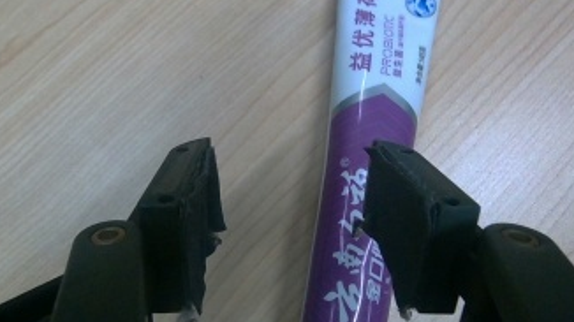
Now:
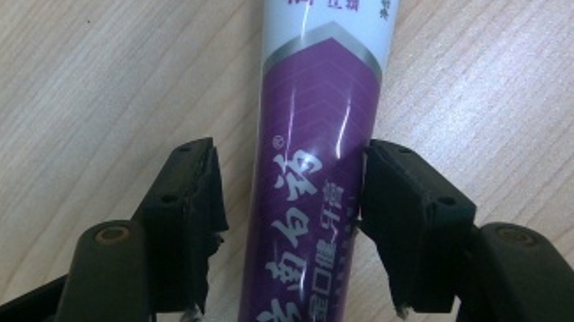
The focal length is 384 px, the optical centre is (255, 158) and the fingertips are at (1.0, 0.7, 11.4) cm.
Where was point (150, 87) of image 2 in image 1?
[241, 125]
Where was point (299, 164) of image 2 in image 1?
[360, 178]
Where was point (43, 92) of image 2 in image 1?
[160, 123]
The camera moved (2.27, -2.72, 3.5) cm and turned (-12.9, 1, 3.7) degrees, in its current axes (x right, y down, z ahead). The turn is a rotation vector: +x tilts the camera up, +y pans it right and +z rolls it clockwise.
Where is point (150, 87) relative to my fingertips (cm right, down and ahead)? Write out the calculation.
In image 1: (241, 125)
Lens distortion: small
With the camera's turn undone = (241, 125) rotated by (12.9, -1, -3.7) degrees = (228, 36)
Parallax in x = 228 − 150 = 78 px
Pixels from centre = 228 − 255 = -27 px
Depth = (focal length × move right − pixels from centre × move ahead) ÷ parallax = (384 × 2.27 − (-27) × 3.5) ÷ 78 = (871.68 − (-94.5)) ÷ 78 = 966.18 ÷ 78 = 12.4 cm
Right of the camera = (x − centre x) × depth ÷ focal length = (150 − 255) × 12.4 ÷ 384 = -3.4 cm
Down from the camera = (y − centre y) × depth ÷ focal length = (87 − 158) × 12.4 ÷ 384 = -2.3 cm
From the fingertips = (right, down, depth) − fingertips = (-3.4, -2.3, 12.4) − (1.0, 0.7, 11.4) = (-4.4, -3.0, 1.0) cm
Would closing now pinch that exact spot? no
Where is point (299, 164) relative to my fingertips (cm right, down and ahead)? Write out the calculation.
In image 1: (360, 178)
Lens distortion: small
With the camera's turn undone = (360, 178) rotated by (12.9, -1, -3.7) degrees = (353, 84)
Parallax in y = 84 − 164 = -80 px
Pixels from centre = 84 − 158 = -74 px
Depth = (focal length × move down − pixels from centre × move ahead) ÷ parallax = (384 × (-2.72) − (-74) × 3.5) ÷ (-80) = (-1044.48 − (-259)) ÷ (-80) = -785.48 ÷ (-80) = 9.8 cm
Right of the camera = (x − centre x) × depth ÷ focal length = (299 − 255) × 9.8 ÷ 384 = 1.1 cm
Down from the camera = (y − centre y) × depth ÷ focal length = (164 − 158) × 9.8 ÷ 384 = 0.2 cm
From the fingertips = (right, down, depth) − fingertips = (1.1, 0.2, 9.8) − (1.0, 0.7, 11.4) = (0.1, -0.5, -1.6) cm
Would closing now pinch that exact spot? maybe
